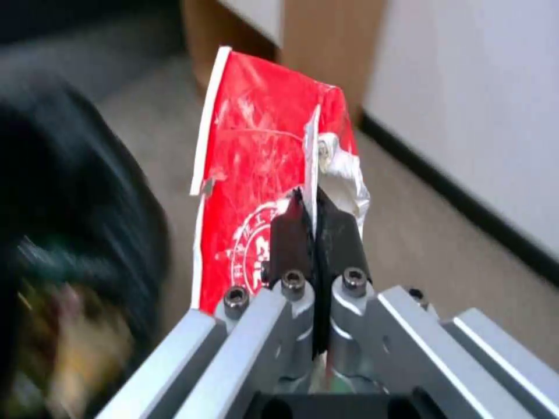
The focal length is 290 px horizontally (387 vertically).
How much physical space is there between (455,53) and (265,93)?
59.7 centimetres

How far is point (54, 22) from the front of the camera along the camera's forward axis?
2.138 ft

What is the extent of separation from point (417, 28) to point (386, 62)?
0.328 ft

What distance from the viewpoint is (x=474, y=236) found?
26.53 inches

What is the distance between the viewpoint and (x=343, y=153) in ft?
0.518

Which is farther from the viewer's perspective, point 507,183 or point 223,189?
point 507,183

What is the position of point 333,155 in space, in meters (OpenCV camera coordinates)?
(0.029, -0.022, 0.155)

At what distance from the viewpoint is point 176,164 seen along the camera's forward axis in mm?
752

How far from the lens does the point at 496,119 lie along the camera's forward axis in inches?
22.54

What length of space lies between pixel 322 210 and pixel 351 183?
3.7 cm

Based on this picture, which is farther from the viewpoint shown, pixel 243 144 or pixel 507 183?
pixel 507 183

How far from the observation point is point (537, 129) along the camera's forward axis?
0.528 metres

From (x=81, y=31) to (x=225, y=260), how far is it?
0.797 meters

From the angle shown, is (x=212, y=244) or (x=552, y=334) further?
(x=552, y=334)

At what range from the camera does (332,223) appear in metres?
0.120

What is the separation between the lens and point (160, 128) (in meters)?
0.825

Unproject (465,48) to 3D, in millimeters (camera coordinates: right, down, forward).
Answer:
(377, -244, 571)

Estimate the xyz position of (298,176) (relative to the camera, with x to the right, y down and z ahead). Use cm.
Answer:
(1.0, -1.4, 15.9)

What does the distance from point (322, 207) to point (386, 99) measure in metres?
0.718

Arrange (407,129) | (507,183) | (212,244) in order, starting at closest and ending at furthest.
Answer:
(212,244) < (507,183) < (407,129)

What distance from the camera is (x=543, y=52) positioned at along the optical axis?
0.485m

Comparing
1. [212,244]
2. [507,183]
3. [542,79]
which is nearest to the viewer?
[212,244]

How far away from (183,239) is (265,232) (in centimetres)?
51.8
